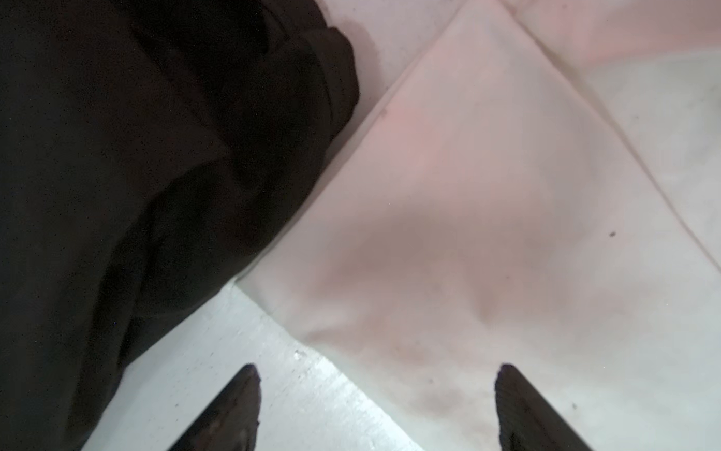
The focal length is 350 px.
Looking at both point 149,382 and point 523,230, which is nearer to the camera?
point 523,230

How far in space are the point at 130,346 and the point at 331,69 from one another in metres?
0.10

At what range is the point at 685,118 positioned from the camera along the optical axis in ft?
0.31

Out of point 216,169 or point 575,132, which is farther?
point 575,132

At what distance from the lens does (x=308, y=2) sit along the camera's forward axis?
0.306 feet

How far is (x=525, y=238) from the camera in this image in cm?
10.9

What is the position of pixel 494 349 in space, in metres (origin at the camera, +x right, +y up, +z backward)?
(0.046, -0.039, -0.120)

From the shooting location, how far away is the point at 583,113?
97 mm

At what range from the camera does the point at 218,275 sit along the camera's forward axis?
0.09 metres

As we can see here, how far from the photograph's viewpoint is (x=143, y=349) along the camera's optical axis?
119mm

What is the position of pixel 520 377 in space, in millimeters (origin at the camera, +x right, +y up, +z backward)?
(40, -35, -88)

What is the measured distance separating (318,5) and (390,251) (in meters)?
0.07

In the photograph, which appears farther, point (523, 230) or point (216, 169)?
point (523, 230)

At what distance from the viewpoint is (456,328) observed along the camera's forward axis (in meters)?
0.12

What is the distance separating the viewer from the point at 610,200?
0.334ft

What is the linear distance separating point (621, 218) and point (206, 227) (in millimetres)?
117

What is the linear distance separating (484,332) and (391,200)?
0.173 feet

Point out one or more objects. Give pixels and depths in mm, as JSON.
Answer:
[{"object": "black t-shirt", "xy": [39, 155], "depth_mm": 57}, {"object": "off-white cloth", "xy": [497, 217], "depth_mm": 108}]
